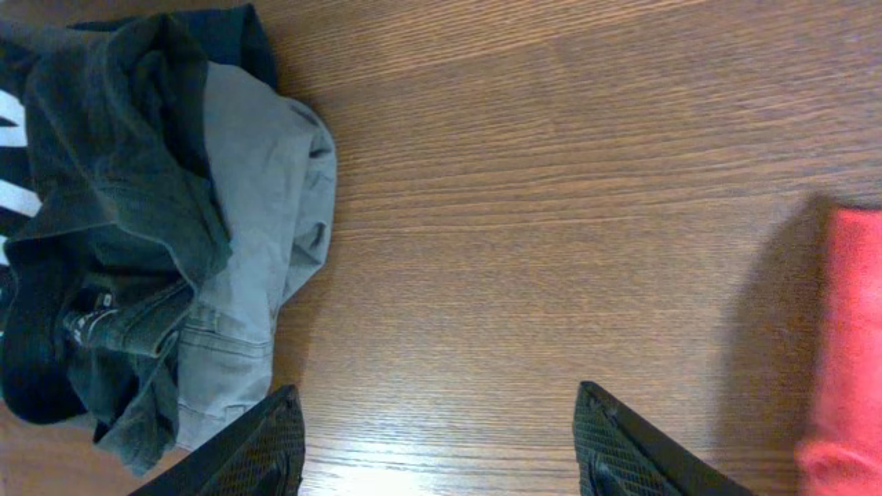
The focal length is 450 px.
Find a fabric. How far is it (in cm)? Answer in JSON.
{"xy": [117, 250], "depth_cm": 24.4}
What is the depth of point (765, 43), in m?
0.22
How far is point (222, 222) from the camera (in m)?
0.25
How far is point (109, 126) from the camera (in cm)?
22.1
